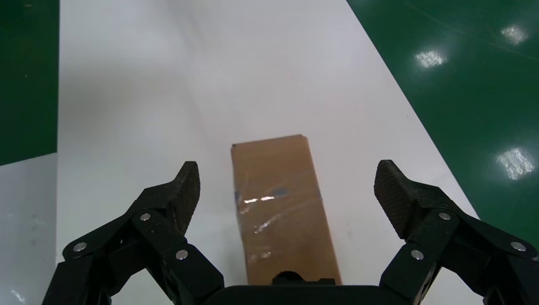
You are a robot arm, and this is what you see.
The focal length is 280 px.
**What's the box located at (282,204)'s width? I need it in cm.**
About 5.1 centimeters, judging by the image.

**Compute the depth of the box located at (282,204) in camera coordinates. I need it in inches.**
Looks like 6.5 inches.

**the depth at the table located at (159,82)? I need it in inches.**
About 19.8 inches from the camera.

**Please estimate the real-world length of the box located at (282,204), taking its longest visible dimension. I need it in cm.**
It measures roughly 8.1 centimeters.

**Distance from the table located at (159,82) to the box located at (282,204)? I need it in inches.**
Approximately 16.8 inches.

